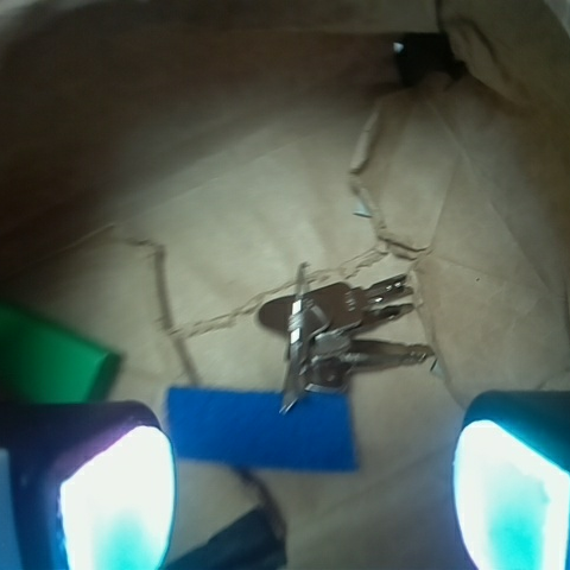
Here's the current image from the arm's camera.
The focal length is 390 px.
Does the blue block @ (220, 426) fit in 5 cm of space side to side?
yes
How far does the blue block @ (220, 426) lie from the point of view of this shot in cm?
Maybe 14.1 cm.
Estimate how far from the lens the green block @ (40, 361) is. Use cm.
15.3 cm or so.
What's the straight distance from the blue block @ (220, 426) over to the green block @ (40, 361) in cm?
Around 8.0 cm, point to point.
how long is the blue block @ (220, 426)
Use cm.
Maybe 6.8 cm.
